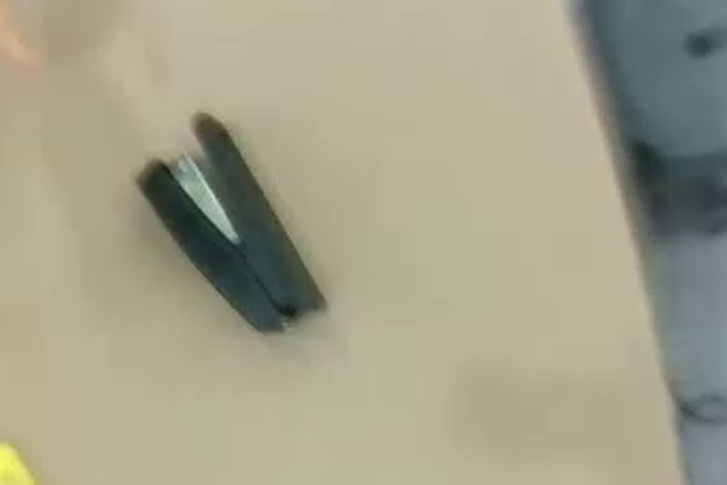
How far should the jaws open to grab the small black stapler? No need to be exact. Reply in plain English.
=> To fit around the small black stapler, the fingers should spread 5 centimetres.
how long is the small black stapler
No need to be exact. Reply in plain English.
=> The overall length of the small black stapler works out to 11 centimetres.
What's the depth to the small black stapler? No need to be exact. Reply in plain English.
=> The distance between the lens and the small black stapler is 39 centimetres.
